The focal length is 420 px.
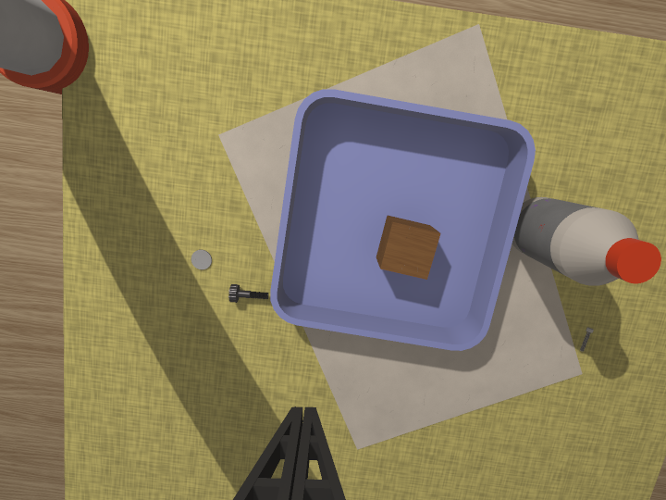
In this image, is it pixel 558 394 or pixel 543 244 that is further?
pixel 558 394

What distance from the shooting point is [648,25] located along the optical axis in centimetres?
118.2

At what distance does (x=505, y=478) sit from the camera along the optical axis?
502 millimetres

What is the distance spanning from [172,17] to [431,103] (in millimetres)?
260

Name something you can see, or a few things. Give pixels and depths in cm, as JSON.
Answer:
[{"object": "bottle", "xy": [585, 243], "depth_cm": 31.6}, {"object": "cube", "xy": [407, 247], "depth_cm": 38.9}, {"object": "bolt", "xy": [239, 293], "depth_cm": 44.1}, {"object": "tray", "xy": [405, 181], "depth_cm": 42.1}, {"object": "coin", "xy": [201, 259], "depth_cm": 44.5}]

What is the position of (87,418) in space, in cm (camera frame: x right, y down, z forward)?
(-29.0, 19.8, 49.1)

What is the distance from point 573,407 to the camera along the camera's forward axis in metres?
0.48

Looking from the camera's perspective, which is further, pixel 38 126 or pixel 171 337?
pixel 38 126

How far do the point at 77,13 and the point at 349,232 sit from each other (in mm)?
333

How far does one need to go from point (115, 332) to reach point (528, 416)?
48.2 cm

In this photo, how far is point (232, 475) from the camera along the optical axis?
506 millimetres

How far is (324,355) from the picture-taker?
1.536 ft

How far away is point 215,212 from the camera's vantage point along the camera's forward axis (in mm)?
435

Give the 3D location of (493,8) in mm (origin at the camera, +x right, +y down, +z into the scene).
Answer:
(454, -682, 1178)

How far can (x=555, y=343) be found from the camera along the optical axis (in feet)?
1.51

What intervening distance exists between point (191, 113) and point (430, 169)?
245 mm

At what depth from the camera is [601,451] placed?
0.49m

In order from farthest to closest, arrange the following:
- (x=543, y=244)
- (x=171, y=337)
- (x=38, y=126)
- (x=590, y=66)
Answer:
(x=38, y=126) > (x=171, y=337) > (x=590, y=66) > (x=543, y=244)
